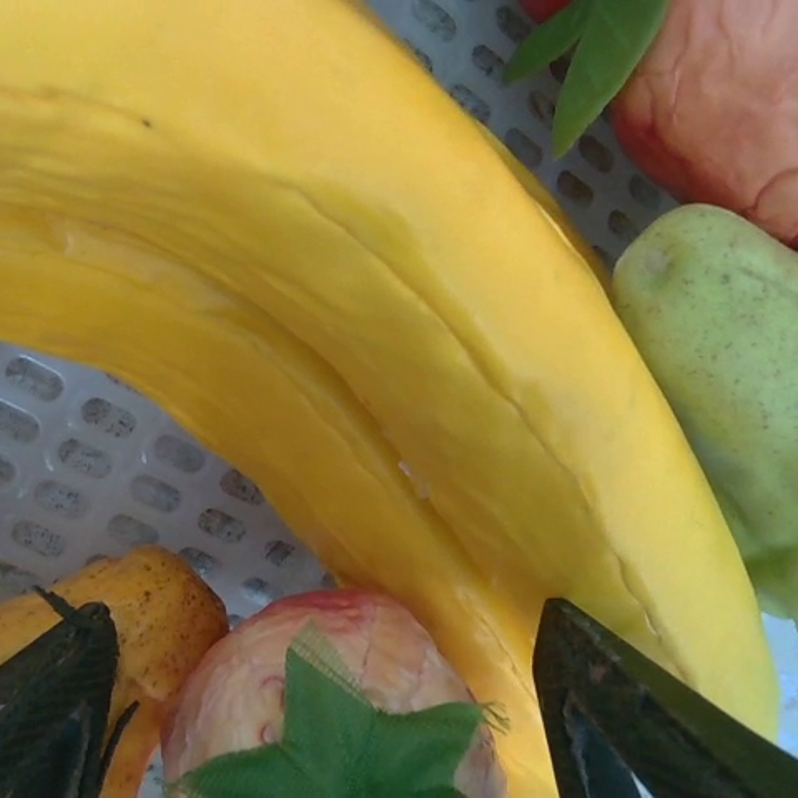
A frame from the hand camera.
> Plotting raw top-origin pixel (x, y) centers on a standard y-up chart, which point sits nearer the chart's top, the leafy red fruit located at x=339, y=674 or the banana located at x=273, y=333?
the leafy red fruit
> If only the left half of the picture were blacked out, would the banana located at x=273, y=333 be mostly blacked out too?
yes
